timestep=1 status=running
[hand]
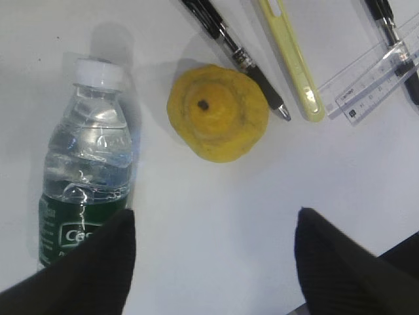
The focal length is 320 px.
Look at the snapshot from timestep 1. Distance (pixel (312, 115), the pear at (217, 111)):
11.8 cm
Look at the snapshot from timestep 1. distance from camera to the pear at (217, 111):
18.3 cm
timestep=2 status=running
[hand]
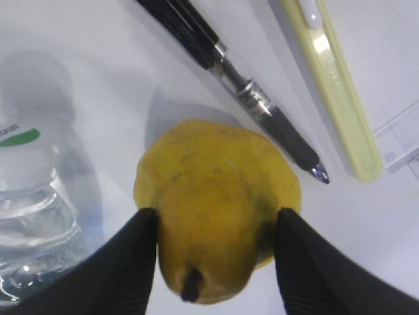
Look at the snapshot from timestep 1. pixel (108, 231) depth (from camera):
9.8 cm
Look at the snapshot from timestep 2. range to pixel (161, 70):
15.0 cm
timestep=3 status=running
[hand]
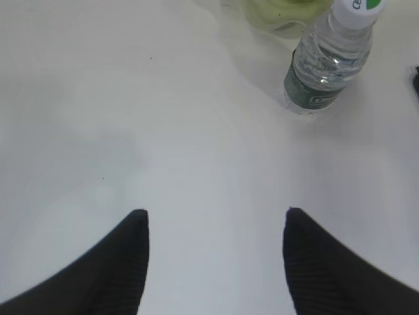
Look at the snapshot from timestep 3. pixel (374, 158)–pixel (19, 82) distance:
45.0 cm
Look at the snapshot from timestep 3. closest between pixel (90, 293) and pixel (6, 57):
pixel (90, 293)
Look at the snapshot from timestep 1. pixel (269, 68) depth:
26.3 cm
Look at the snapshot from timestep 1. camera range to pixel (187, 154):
27.5 cm
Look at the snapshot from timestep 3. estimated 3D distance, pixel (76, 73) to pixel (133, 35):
9.0 cm
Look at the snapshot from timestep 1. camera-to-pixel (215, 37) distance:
24.9 cm
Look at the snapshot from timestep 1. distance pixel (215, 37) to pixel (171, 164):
11.0 cm
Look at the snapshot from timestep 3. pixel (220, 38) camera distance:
41.3 cm
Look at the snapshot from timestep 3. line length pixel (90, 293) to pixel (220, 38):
38.6 cm
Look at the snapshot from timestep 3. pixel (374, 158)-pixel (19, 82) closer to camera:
pixel (374, 158)
